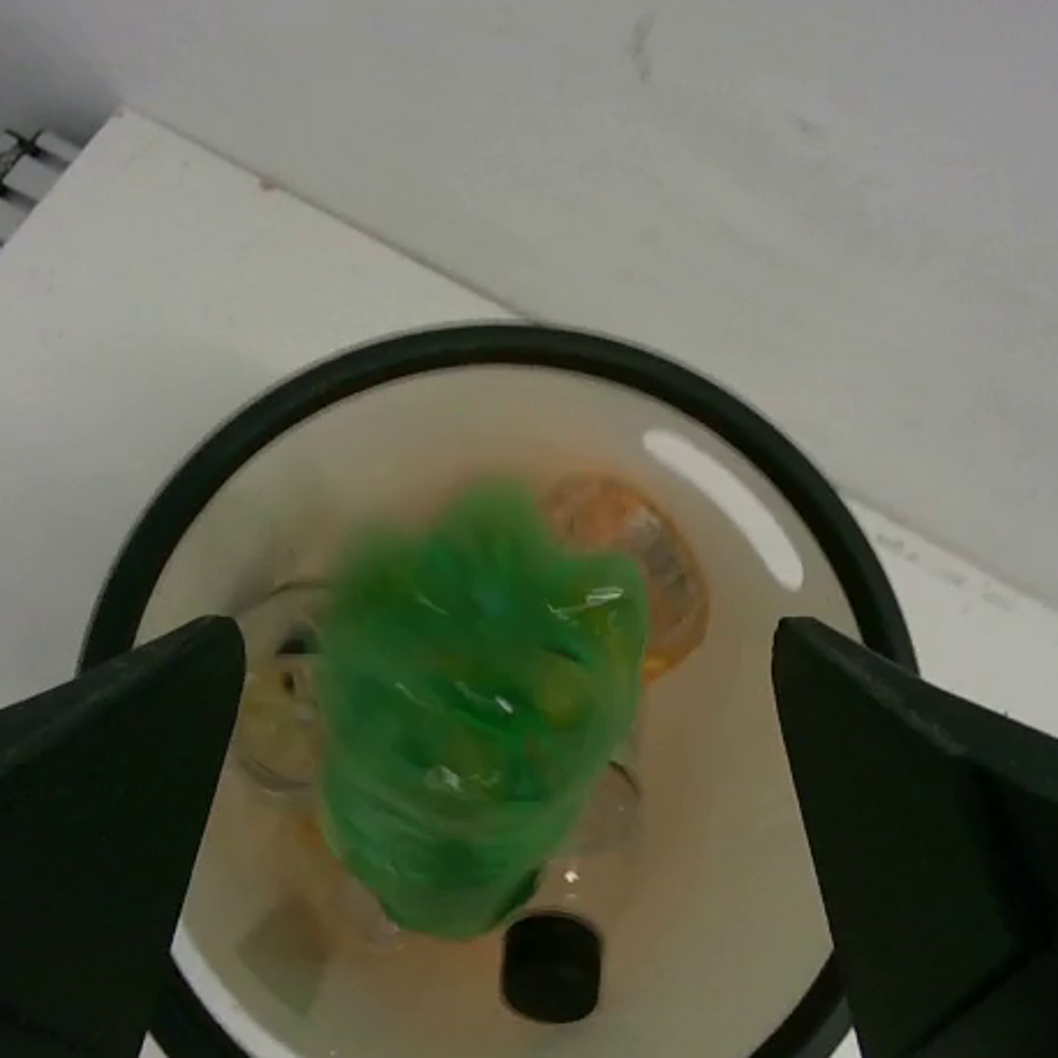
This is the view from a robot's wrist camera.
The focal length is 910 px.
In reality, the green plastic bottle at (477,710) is 8.1 cm wide.
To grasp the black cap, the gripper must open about 2.4 cm.
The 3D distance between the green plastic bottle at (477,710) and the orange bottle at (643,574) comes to 6.6 cm.
